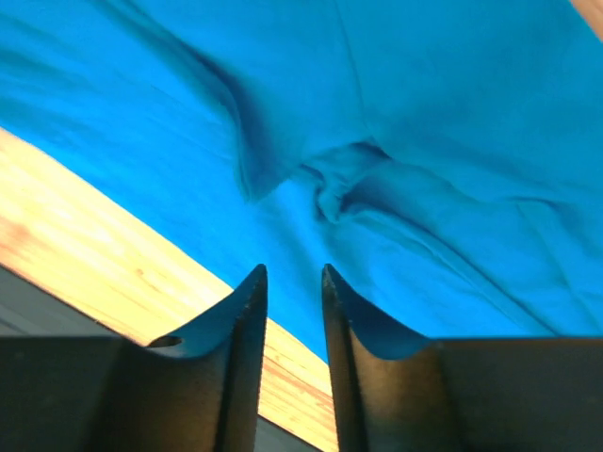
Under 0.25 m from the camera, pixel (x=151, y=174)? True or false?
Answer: True.
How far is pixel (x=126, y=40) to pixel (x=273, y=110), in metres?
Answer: It's about 0.073 m.
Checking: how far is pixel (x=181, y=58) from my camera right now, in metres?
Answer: Close to 0.164 m.
